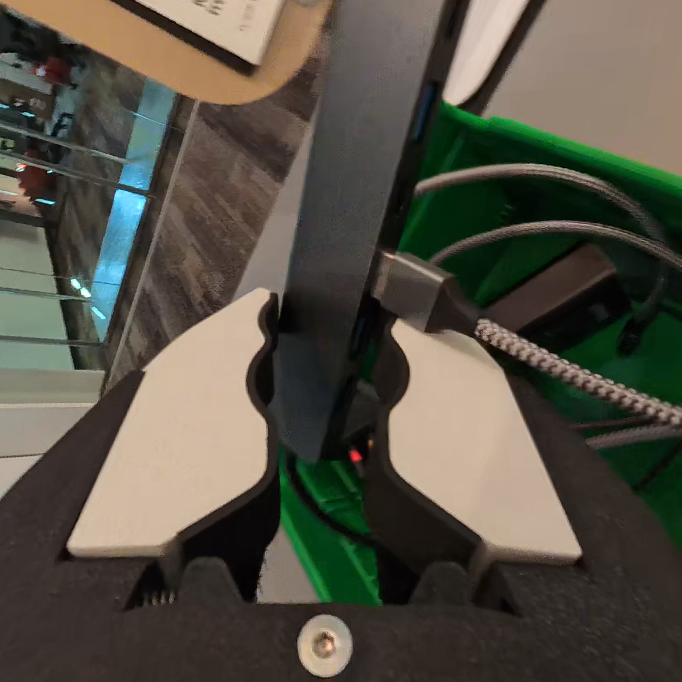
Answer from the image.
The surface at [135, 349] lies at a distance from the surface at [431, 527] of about 307.1 centimeters.
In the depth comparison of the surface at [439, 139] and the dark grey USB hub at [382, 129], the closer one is the dark grey USB hub at [382, 129].
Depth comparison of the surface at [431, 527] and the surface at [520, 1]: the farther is the surface at [520, 1].
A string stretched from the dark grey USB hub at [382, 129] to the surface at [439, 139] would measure 12.0 centimeters.
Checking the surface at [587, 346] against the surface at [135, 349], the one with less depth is the surface at [587, 346].
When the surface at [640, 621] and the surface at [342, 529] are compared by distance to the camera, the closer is the surface at [640, 621].
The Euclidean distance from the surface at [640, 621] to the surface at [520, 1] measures 32.4 centimeters.
